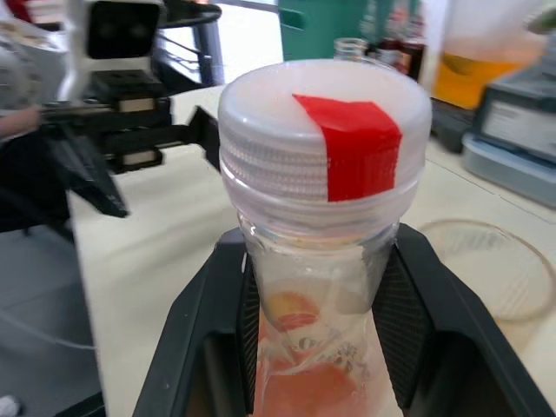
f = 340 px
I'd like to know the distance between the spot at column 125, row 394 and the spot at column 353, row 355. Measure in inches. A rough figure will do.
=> 7 inches.
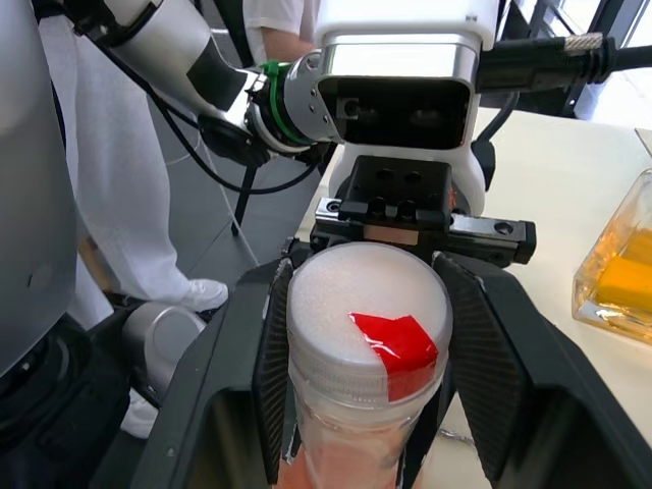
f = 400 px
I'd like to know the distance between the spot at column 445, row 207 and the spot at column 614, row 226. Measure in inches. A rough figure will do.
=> 9 inches.
